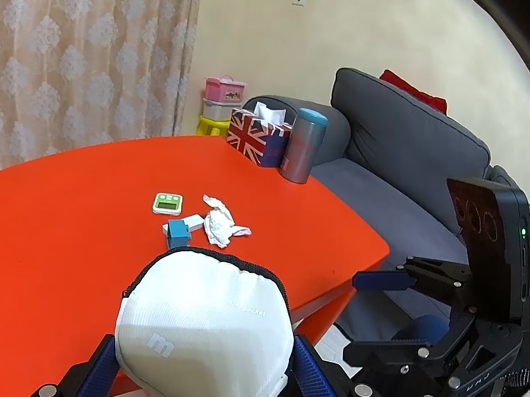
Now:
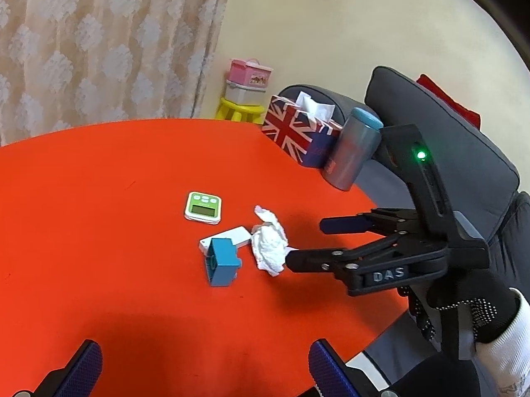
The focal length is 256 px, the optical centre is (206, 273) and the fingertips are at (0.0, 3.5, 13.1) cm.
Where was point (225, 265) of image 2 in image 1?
[177, 237]
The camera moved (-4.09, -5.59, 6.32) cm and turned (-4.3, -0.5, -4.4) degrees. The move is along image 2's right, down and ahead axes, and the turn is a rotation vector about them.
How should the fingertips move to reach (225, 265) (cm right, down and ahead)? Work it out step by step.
In image 1: (177, 237)
Lens distortion: small
With the camera's turn undone = (177, 237) rotated by (4.3, 0.5, 4.4) degrees = (183, 215)
Disparity in y = 215 - 265 = -50 px
Pixels from centre = 215 - 273 = -58 px
Depth = (focal length * move down - pixels from centre * move ahead) / disparity = (256 * (-5.59) - (-58) * 6.32) / (-50) = (-1431.04 - (-366.56)) / (-50) = -1064.48 / (-50) = 21.3 cm
Right of the camera = (x - centre x) * depth / focal length = (225 - 206) * 21.3 / 256 = 1.6 cm
Down from the camera = (y - centre y) * depth / focal length = (265 - 273) * 21.3 / 256 = -0.7 cm
Offset = (right, down, depth) - fingertips = (1.6, -0.7, 21.3) - (0.0, 3.5, 13.1) = (1.6, -4.2, 8.2) cm
Between the fingers? no
